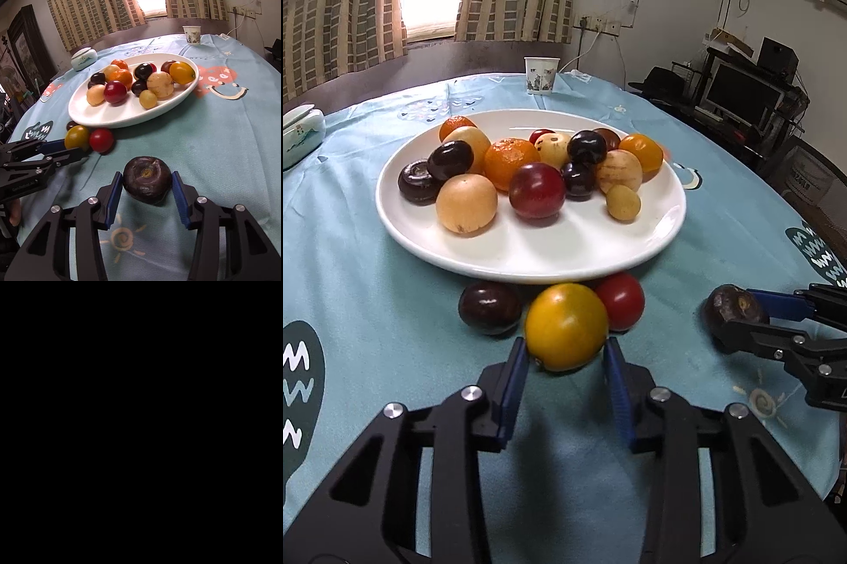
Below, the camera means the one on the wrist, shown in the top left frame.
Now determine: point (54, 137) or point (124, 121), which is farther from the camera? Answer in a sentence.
The more distant is point (54, 137).
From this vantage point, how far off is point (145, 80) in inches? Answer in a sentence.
The camera is 8.0 inches from point (145, 80).
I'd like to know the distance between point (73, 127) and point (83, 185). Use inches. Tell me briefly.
Best guess: 3.2 inches.
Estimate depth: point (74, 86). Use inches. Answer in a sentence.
Its depth is about 15.5 inches.
